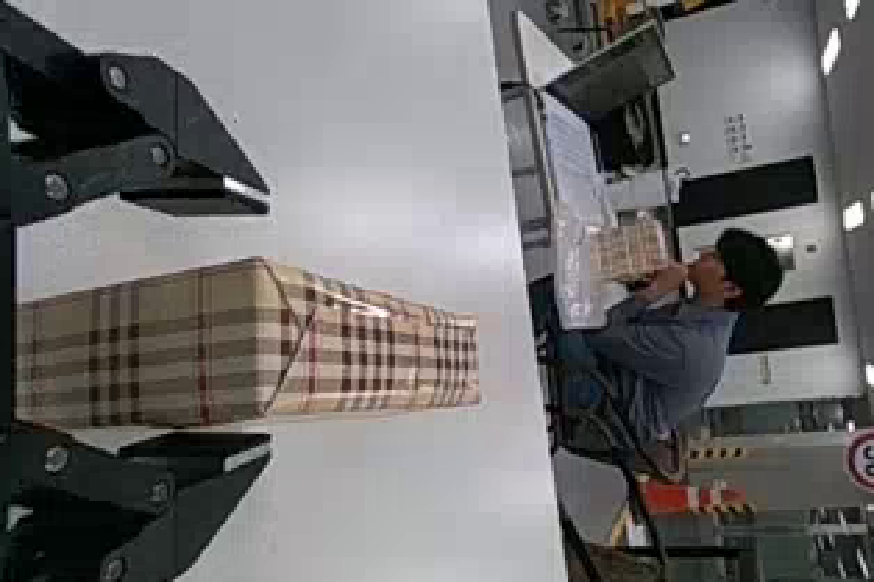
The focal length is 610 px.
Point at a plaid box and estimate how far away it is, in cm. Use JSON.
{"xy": [243, 341], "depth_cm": 11.7}
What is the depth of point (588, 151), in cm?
142.3
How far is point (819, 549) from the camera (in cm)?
936.1
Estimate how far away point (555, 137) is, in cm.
114.9
